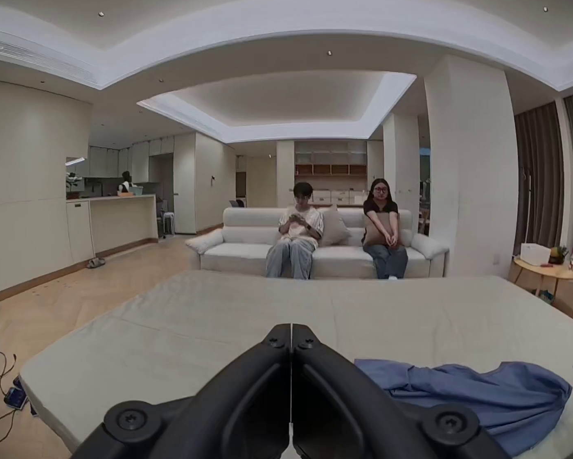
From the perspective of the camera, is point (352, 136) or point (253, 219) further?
point (352, 136)

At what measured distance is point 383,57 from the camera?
70.39 inches

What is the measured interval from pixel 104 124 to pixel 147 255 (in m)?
2.646

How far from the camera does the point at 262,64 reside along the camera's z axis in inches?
82.23

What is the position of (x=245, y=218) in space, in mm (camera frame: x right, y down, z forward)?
(-505, -139, 2846)

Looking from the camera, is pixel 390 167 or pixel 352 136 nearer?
pixel 390 167

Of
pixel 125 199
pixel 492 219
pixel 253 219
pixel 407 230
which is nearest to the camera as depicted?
pixel 492 219

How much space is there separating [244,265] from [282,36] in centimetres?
219.9

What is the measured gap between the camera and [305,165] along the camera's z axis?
19.163 ft

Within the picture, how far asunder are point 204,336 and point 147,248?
3.955 metres

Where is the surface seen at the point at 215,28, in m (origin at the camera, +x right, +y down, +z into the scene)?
(-0.710, -1.937, 1.630)

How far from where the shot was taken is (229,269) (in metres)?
2.313

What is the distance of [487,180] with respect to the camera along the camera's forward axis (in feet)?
5.164

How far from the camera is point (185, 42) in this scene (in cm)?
170.0

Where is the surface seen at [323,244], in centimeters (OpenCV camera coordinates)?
(40.3, 16.2, 247.7)

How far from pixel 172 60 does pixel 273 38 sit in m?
1.067

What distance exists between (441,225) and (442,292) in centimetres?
136.7

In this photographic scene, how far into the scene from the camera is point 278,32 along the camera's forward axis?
5.137 feet

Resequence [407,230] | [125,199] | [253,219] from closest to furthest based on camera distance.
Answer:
1. [407,230]
2. [253,219]
3. [125,199]

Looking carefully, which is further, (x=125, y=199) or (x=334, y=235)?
(x=125, y=199)

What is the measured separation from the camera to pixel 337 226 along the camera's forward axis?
8.104 feet

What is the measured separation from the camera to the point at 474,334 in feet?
1.876

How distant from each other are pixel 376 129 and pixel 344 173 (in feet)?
4.751
